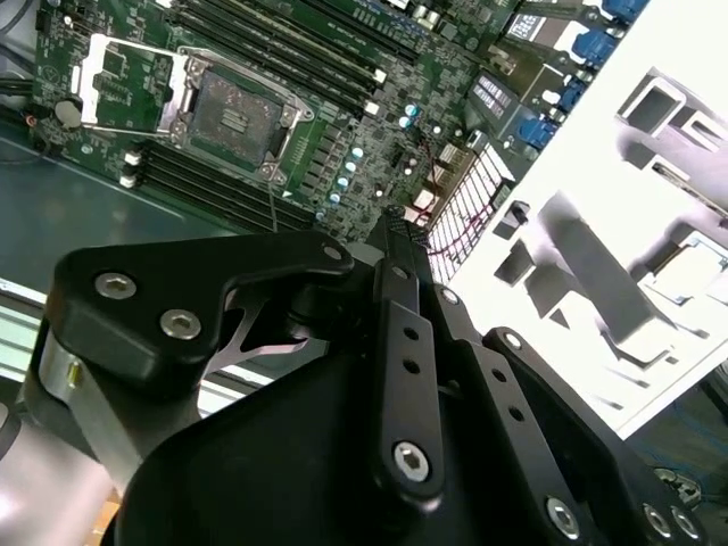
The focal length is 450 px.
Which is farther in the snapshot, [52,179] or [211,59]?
[52,179]

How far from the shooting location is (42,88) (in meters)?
0.329

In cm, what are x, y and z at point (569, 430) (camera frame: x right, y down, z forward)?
(4.4, 3.4, 9.6)

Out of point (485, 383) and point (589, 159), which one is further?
point (589, 159)

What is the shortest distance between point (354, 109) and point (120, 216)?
0.194m

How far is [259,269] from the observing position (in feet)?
0.313

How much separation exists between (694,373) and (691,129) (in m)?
0.292

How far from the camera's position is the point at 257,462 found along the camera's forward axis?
0.061 meters

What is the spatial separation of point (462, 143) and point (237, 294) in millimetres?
276

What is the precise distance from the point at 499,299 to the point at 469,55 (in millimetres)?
225

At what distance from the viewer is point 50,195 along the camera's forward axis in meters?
0.323

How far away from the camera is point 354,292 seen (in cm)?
11.1

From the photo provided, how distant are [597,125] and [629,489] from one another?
0.492 feet

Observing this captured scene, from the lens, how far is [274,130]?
0.335 meters

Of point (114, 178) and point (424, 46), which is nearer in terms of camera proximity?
point (424, 46)

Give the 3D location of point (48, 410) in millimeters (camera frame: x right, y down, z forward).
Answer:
(-57, 25, 81)

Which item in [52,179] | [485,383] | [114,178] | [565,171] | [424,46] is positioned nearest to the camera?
[485,383]

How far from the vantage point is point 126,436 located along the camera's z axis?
64 mm

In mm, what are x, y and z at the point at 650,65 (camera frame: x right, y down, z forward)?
(110, -78, 170)

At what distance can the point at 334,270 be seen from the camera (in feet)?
0.355

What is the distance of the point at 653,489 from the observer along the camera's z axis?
83mm

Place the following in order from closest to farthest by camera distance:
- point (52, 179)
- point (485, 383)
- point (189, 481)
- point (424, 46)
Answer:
point (189, 481) < point (485, 383) < point (424, 46) < point (52, 179)
